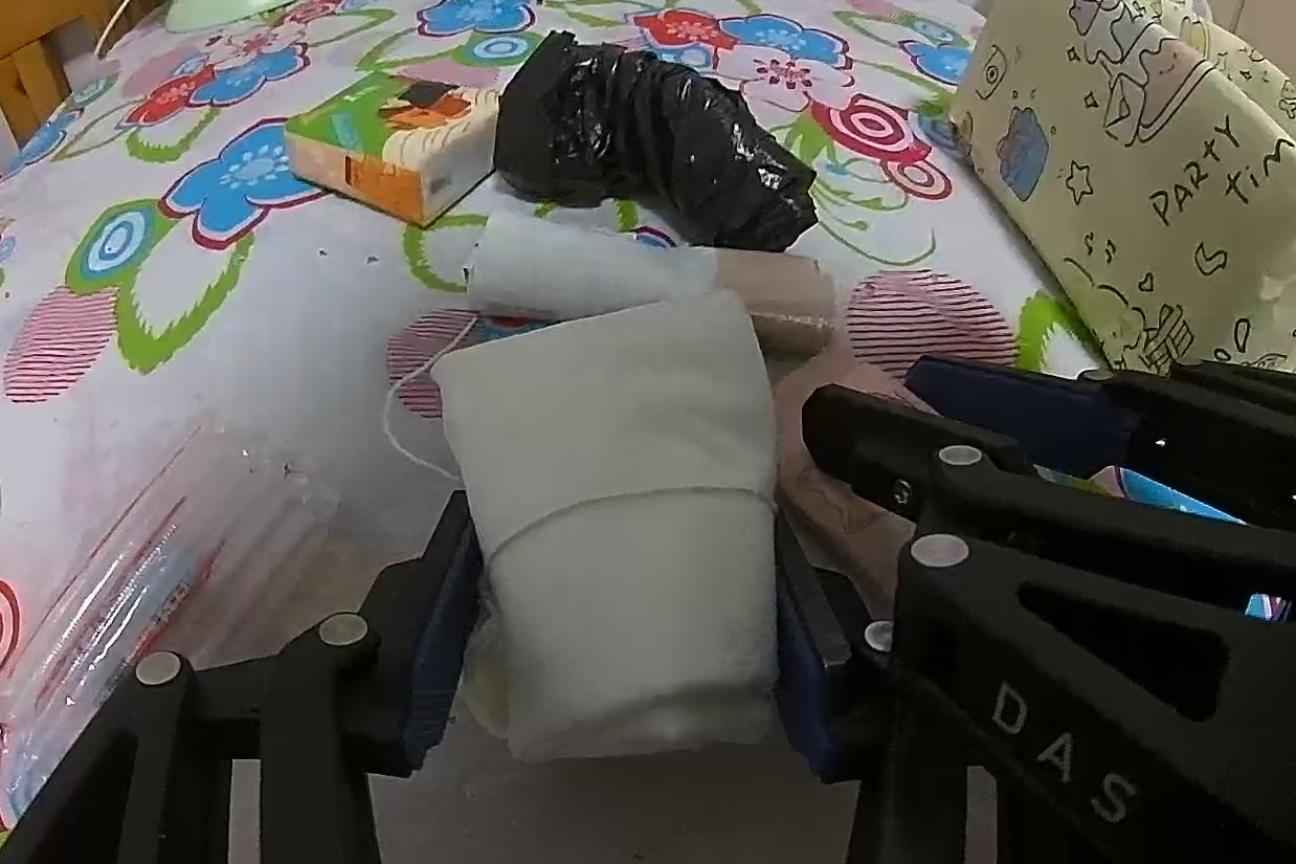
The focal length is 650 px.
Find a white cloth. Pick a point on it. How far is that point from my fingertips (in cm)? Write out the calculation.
Where the fingertips would meet: at (608, 511), depth ≈ 13.1 cm
White cloth: at (611, 445), depth ≈ 10.2 cm
Ahead = object depth − fingertip depth = 10.2 − 13.1 = -2.9 cm
Right of the fingertips ≈ 0.1 cm
Down from the fingertips ≈ -1.8 cm
Straight-line distance = √(ahead² + right² + down²) = √((-2.9)² + 0.1² + (-1.8)²) = 3.4 cm
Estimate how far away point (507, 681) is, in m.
0.08
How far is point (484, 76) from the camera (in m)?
0.28
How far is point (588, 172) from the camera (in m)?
0.20
